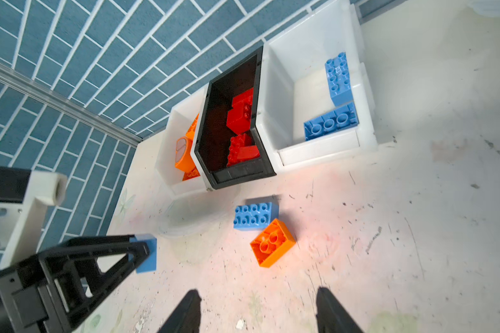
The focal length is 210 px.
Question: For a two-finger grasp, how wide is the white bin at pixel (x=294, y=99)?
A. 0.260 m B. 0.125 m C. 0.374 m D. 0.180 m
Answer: B. 0.125 m

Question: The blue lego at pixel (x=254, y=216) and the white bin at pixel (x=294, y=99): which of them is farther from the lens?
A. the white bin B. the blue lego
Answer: A. the white bin

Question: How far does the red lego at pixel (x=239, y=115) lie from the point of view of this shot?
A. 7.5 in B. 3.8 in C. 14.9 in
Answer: C. 14.9 in

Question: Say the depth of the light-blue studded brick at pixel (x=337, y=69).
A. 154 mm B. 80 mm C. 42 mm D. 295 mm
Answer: D. 295 mm

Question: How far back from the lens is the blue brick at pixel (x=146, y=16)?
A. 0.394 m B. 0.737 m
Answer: A. 0.394 m

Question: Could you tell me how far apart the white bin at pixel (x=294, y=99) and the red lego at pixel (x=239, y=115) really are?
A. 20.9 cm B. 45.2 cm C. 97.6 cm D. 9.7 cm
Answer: D. 9.7 cm

